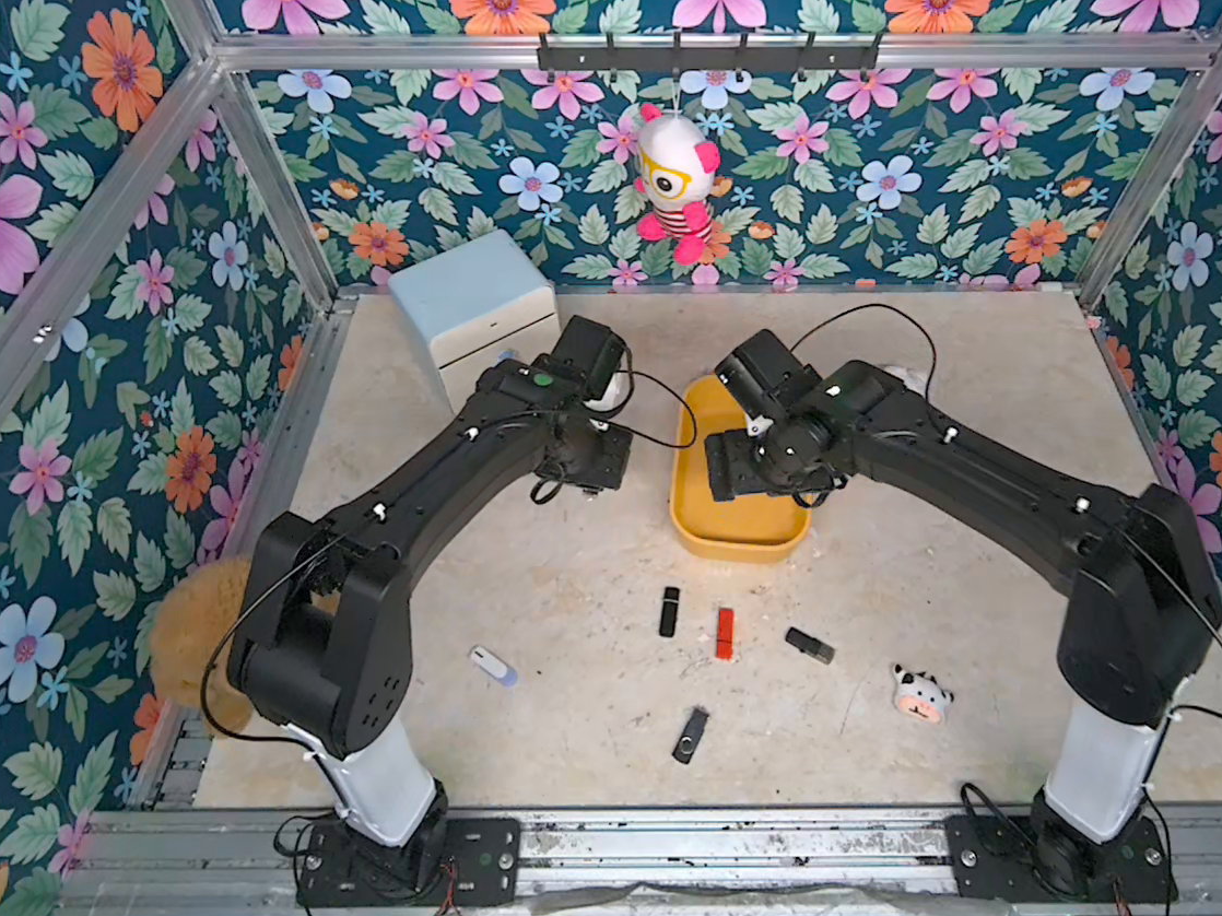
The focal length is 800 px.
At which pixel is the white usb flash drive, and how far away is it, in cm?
(485, 659), 87.2 cm
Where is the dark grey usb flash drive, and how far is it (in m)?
(801, 641), 0.886 m
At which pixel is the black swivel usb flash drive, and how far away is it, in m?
(686, 746), 0.813 m
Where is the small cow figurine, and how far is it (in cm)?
(923, 697), 82.6 cm
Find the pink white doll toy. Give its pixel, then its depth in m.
(679, 169), 0.991 m
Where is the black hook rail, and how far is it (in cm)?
(610, 56), 93.6 cm
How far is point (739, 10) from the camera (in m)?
0.930
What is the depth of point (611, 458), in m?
0.804
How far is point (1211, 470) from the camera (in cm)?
100.3
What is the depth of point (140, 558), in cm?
86.8
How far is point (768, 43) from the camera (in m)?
0.953
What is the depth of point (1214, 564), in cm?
99.5
